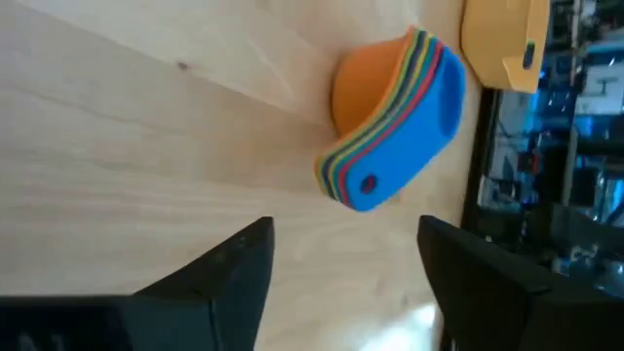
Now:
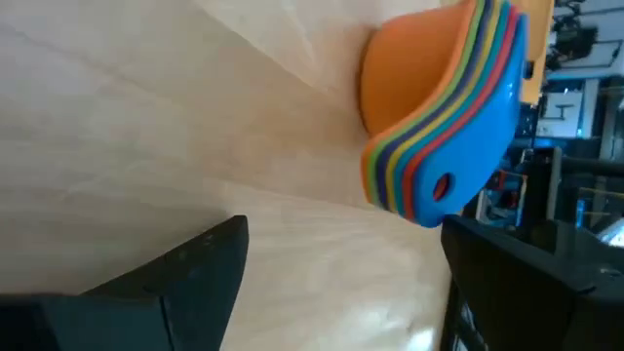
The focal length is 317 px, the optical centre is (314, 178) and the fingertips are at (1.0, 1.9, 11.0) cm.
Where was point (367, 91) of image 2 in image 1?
[335, 106]
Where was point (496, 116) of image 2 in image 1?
[420, 126]
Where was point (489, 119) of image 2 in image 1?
[413, 129]
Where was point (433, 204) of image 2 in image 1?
[363, 196]
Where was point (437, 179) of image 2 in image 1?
[362, 179]
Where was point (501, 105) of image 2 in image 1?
[425, 117]
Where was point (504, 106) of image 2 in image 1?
[429, 118]
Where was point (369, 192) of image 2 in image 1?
[321, 188]
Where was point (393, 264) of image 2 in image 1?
[379, 241]
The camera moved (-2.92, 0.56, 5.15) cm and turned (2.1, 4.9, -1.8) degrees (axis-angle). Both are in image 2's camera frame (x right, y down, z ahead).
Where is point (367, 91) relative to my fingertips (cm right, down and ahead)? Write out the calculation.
Match in image 1: (335, 106)
Lens distortion: small
Corrected for the turn = (335, 106) rotated by (-2.1, -4.9, 1.8) degrees = (310, 119)
Parallax in x = 310 - 367 = -57 px
Pixels from centre = 310 - 314 = -4 px
Depth = (focal length · move right - pixels from centre · move ahead) / parallax = (317 · (-2.92) - (-4) · 5.15) / (-57) = (-925.64 - (-20.6)) / (-57) = -905.04 / (-57) = 15.9 cm
Right of the camera = (x - centre x) · depth / focal length = (367 - 314) · 15.9 / 317 = 2.7 cm
Down from the camera = (y - centre y) · depth / focal length = (91 - 178) · 15.9 / 317 = -4.4 cm
Offset = (right, down, depth) - fingertips = (2.7, -4.4, 15.9) - (1.0, 1.9, 11.0) = (1.7, -6.3, 4.9) cm
If I closed now, would that point be between the fingertips? no
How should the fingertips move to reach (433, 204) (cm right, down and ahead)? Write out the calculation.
Match in image 1: (363, 196)
Lens distortion: small
Corrected for the turn = (363, 196) rotated by (-2.1, -4.9, 1.8) degrees = (335, 209)
Parallax in x = 335 - 433 = -98 px
Pixels from centre = 335 - 314 = 21 px
Depth = (focal length · move right - pixels from centre · move ahead) / parallax = (317 · (-2.92) - 21 · 5.15) / (-98) = (-925.64 - 108.15) / (-98) = -1033.79 / (-98) = 10.5 cm
Right of the camera = (x - centre x) · depth / focal length = (433 - 314) · 10.5 / 317 = 3.9 cm
Down from the camera = (y - centre y) · depth / focal length = (204 - 178) · 10.5 / 317 = 0.9 cm
Offset = (right, down, depth) - fingertips = (3.9, 0.9, 10.5) - (1.0, 1.9, 11.0) = (2.9, -1.0, -0.5) cm
If I closed now, would that point be between the fingertips? maybe
